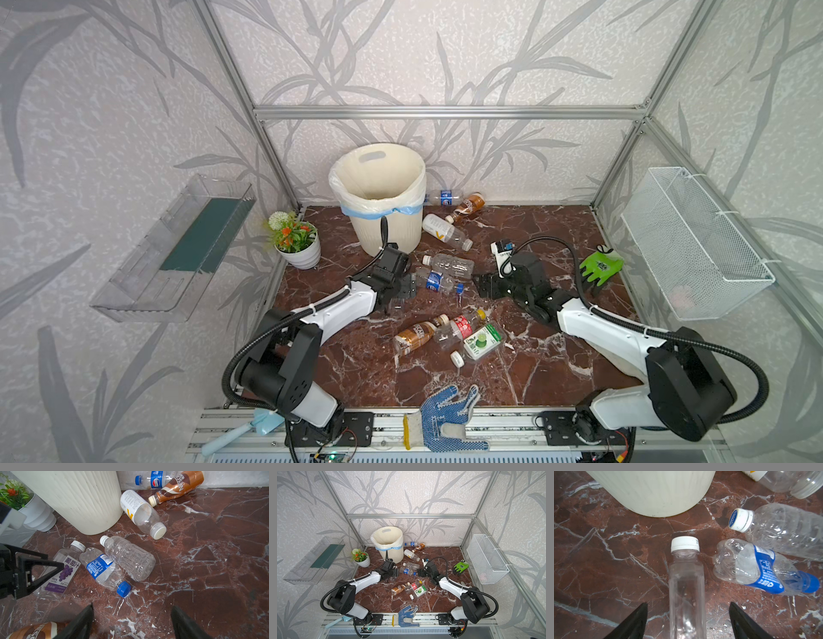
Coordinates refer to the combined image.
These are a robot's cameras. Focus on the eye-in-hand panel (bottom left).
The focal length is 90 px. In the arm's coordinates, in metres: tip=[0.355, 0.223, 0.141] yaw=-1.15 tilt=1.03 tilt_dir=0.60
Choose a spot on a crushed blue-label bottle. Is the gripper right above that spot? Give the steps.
Crushed blue-label bottle: pixel (100, 568)
Spot straight below the gripper: (146, 612)
Gap right in the picture ≈ -0.101 m
Gap up in the picture ≈ 0.089 m
Picture right, in the arm's axes = (cos(yaw), sin(yaw)) = (cos(-1.15), sin(-1.15)) = (0.408, -0.913)
Picture up, in the arm's axes = (-sin(yaw), cos(yaw)) = (0.913, 0.408)
Move = gap right × picture right + gap up × picture up = -0.101 × (0.408, -0.913) + 0.089 × (0.913, 0.408) = (0.040, 0.129) m
New position = tip + move = (0.355, 0.223) + (0.040, 0.129) = (0.395, 0.352) m
Distance to move = √(0.040² + 0.129²) = 0.135 m
Lined up (within 0.02 m)? 0.135 ≥ 0.02, so no
